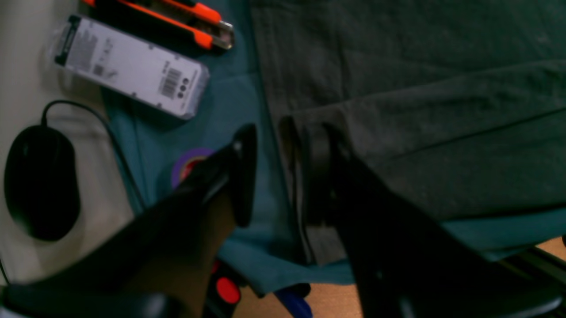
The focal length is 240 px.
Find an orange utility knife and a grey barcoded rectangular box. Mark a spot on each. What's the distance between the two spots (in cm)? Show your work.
Orange utility knife: at (177, 20), depth: about 19.9 cm
Grey barcoded rectangular box: at (133, 66), depth: about 19.7 cm
Offset across the image: about 5.3 cm
Depth offset = 19.9 - 19.7 = 0.2 cm
Distance = sqrt(offset across the image^2 + depth offset^2) = sqrt(5.3^2 + 0.2^2) = 5.3 cm
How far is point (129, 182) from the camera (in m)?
0.228
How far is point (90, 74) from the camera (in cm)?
20.1
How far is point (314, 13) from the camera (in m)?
0.198
